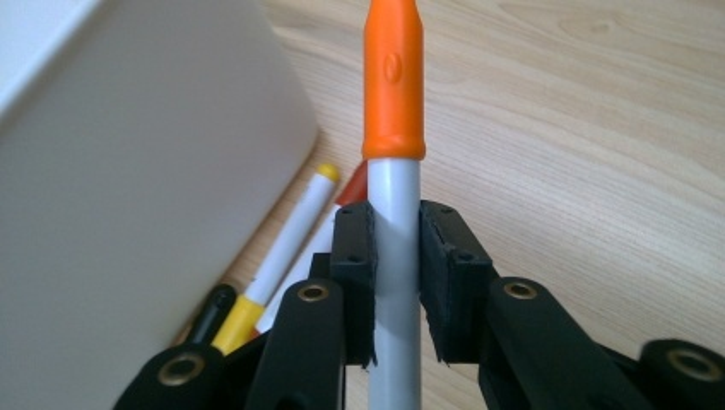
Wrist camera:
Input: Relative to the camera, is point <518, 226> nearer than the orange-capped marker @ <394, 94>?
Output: No
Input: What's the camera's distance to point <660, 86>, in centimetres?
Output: Around 20.3 centimetres
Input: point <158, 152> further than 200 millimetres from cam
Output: No
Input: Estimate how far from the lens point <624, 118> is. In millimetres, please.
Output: Around 202 millimetres
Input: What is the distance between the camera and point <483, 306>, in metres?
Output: Around 0.076 metres
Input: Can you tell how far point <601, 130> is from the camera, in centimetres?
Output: Around 20.3 centimetres
